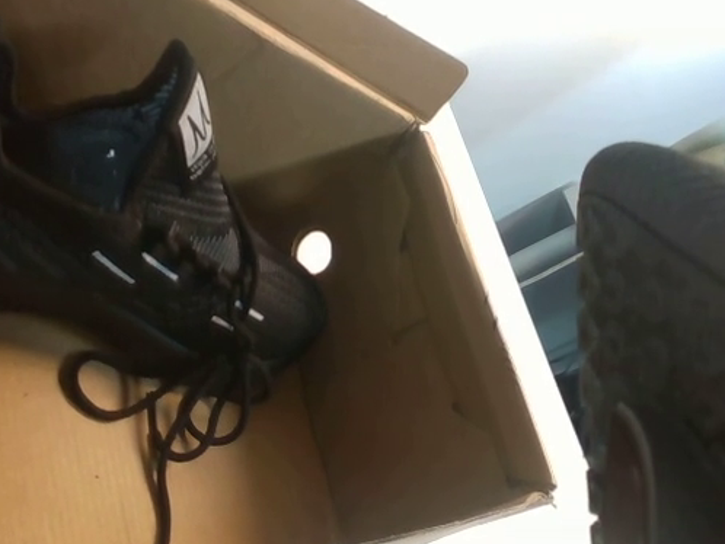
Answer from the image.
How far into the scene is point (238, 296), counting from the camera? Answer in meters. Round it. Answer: 0.38 meters
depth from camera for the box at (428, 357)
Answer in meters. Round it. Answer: 0.45 meters
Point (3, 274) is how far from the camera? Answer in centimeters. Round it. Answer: 31 centimeters
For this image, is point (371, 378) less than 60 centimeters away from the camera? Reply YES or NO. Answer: YES
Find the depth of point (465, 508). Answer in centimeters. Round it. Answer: 42 centimeters
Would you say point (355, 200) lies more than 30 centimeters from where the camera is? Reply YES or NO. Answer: YES
